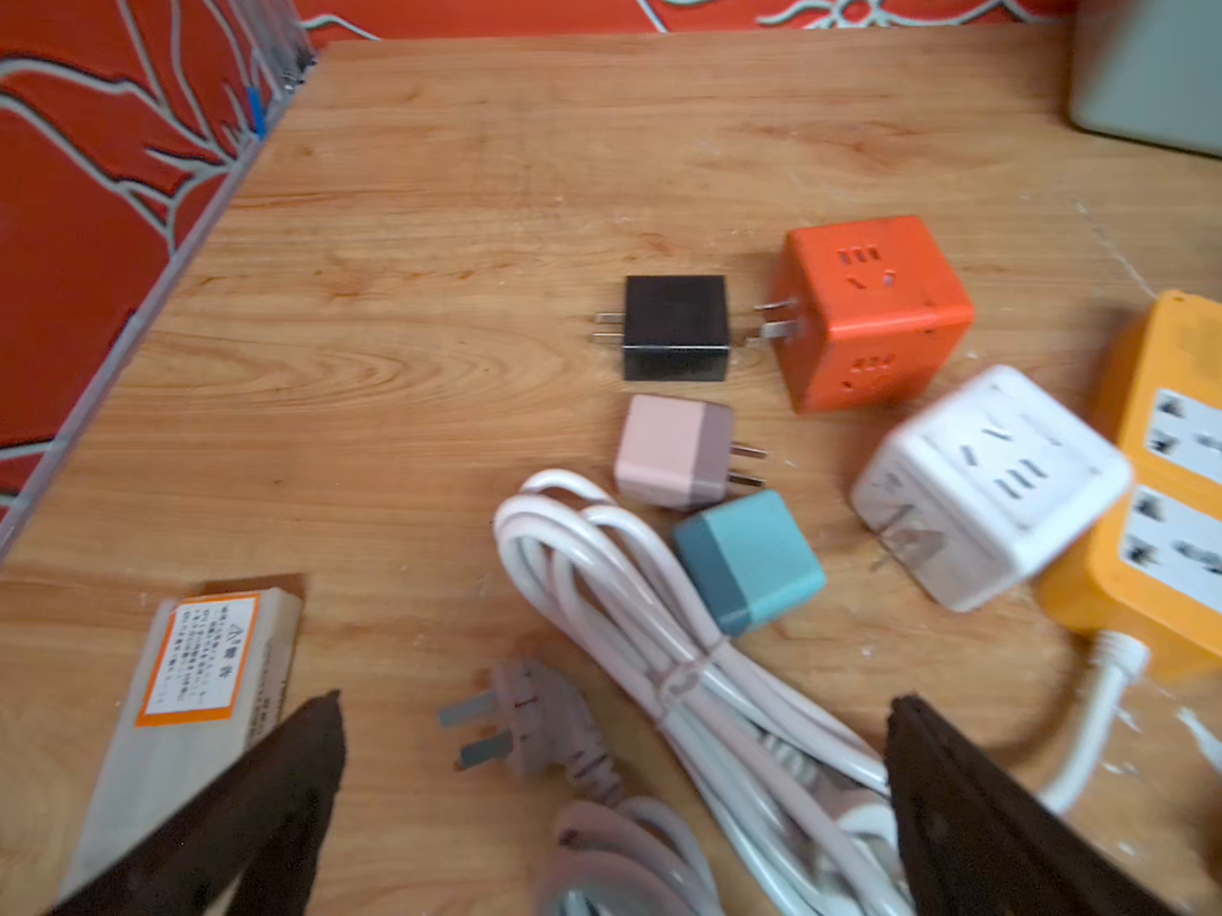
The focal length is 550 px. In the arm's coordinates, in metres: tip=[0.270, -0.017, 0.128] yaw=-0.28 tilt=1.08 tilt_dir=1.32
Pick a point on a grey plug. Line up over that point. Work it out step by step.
Grey plug: at (522, 721)
Spot straight below the gripper: (619, 767)
Offset right in the picture: about -0.030 m
Offset up in the picture: about 0.011 m
Picture right, in the arm's axes = (cos(yaw), sin(yaw)) = (cos(-0.28), sin(-0.28)) = (0.961, -0.276)
Picture up, in the arm's axes = (-sin(yaw), cos(yaw)) = (0.276, 0.961)
Move = offset right * picture right + offset up * picture up = -0.030 * (0.961, -0.276) + 0.011 * (0.276, 0.961) = (-0.026, 0.019) m
New position = tip + move = (0.270, -0.017) + (-0.026, 0.019) = (0.244, 0.002) m
Distance to move = sqrt((-0.026)^2 + 0.019^2) = 0.032 m
Lined up to begin with (within 0.02 m)? 0.032 >= 0.02, so no
